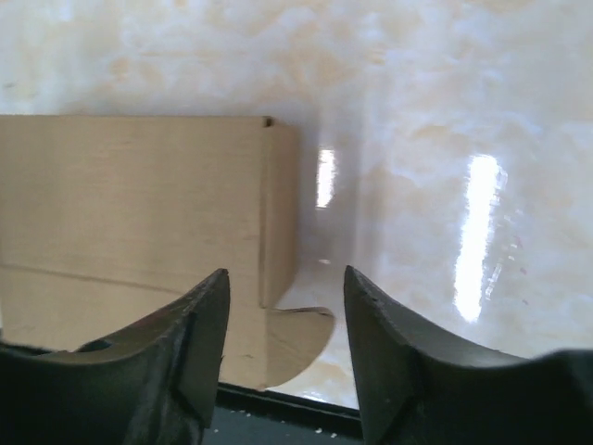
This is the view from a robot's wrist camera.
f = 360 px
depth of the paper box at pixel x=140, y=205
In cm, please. approximately 18.9 centimeters
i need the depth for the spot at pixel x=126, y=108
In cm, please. approximately 24.0 centimeters
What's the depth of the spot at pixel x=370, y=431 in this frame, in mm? approximately 98 millimeters
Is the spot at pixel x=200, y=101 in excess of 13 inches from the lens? no
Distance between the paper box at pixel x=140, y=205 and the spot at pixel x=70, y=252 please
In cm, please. approximately 5.6 centimeters
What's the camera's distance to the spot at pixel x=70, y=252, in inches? approximately 8.1 inches
